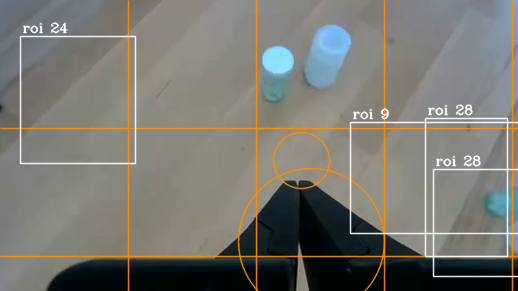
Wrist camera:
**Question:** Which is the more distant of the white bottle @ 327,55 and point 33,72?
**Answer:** point 33,72

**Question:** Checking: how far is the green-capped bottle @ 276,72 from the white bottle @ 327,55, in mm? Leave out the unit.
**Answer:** 50

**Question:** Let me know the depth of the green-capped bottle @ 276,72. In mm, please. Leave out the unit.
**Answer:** 259

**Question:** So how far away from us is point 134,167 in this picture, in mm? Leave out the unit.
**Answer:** 296

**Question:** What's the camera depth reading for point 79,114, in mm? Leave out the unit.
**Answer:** 309

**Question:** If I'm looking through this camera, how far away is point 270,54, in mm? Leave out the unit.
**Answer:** 263

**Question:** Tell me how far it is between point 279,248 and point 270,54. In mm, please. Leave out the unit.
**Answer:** 223

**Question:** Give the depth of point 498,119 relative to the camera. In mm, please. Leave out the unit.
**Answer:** 319

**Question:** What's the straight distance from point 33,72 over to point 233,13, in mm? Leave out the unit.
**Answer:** 216

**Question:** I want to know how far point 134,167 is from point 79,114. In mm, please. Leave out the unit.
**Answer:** 80

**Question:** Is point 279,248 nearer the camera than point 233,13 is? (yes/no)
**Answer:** yes

